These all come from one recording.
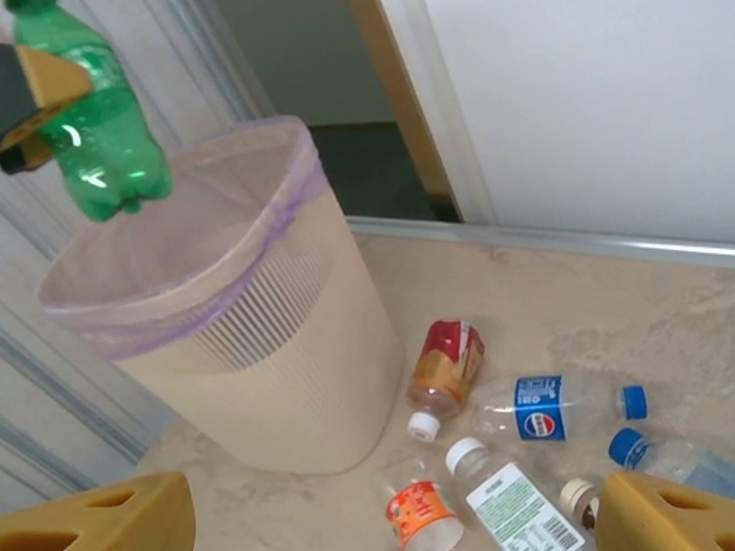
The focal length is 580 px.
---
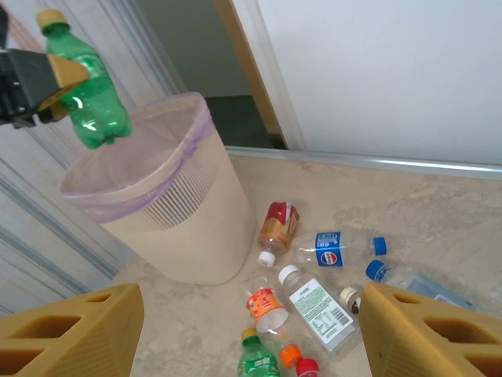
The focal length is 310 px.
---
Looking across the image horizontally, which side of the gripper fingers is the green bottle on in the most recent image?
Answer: Left
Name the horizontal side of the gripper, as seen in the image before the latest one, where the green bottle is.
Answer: Left
